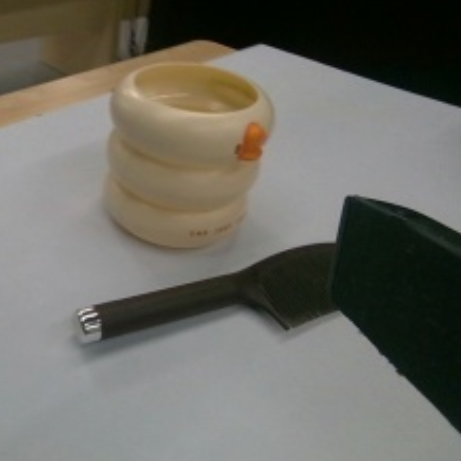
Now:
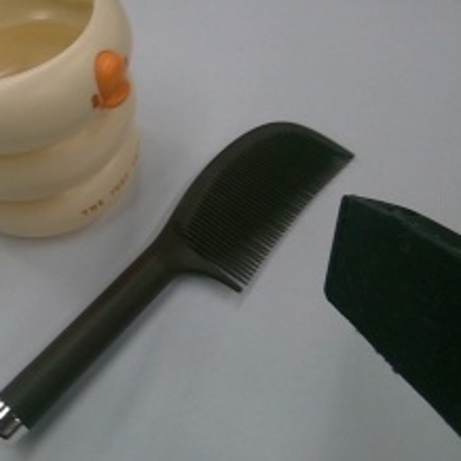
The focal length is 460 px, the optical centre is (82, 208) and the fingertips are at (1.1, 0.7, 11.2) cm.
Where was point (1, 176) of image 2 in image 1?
[148, 176]
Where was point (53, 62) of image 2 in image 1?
[221, 115]
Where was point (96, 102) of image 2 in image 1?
[237, 150]
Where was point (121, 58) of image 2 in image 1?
[264, 133]
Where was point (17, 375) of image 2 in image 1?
[109, 301]
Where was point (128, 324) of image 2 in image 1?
[195, 312]
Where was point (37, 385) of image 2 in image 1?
[119, 312]
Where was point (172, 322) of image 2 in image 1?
[226, 331]
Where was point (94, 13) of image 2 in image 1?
[255, 103]
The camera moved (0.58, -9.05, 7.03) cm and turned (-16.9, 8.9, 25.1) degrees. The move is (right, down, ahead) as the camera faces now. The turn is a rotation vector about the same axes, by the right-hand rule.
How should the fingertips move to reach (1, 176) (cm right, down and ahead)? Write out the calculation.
Same point in image 1: (148, 176)
Lens distortion: small
With the camera's turn undone = (148, 176) rotated by (16.9, -8.9, -25.1) degrees = (28, 26)
Disparity in y = 26 - 176 = -150 px
Pixels from centre = 26 - 208 = -182 px
Depth = (focal length · move down - pixels from centre · move ahead) / disparity = (460 · (-9.05) - (-182) · 7.03) / (-150) = (-4163 - (-1279.46)) / (-150) = -2883.54 / (-150) = 19.2 cm
Right of the camera = (x - centre x) · depth / focal length = (1 - 82) · 19.2 / 460 = -3.4 cm
Down from the camera = (y - centre y) · depth / focal length = (176 - 208) · 19.2 / 460 = -1.3 cm
From the fingertips = (right, down, depth) - fingertips = (-3.4, -1.3, 19.2) - (1.1, 0.7, 11.2) = (-4.5, -2.0, 8.0) cm
Between the fingers? no
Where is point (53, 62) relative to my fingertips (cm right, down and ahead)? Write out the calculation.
Same point in image 1: (221, 115)
Lens distortion: small
With the camera's turn undone = (221, 115) rotated by (16.9, -8.9, -25.1) degrees = (72, -73)
Disparity in y = -73 - 62 = -135 px
Pixels from centre = -73 - 208 = -281 px
Depth = (focal length · move down - pixels from centre · move ahead) / disparity = (460 · (-9.05) - (-281) · 7.03) / (-135) = (-4163 - (-1975.43)) / (-135) = -2187.57 / (-135) = 16.2 cm
Right of the camera = (x - centre x) · depth / focal length = (53 - 82) · 16.2 / 460 = -1.0 cm
Down from the camera = (y - centre y) · depth / focal length = (62 - 208) · 16.2 / 460 = -5.1 cm
From the fingertips = (right, down, depth) - fingertips = (-1.0, -5.1, 16.2) - (1.1, 0.7, 11.2) = (-2.1, -5.8, 5.0) cm
Between the fingers? no
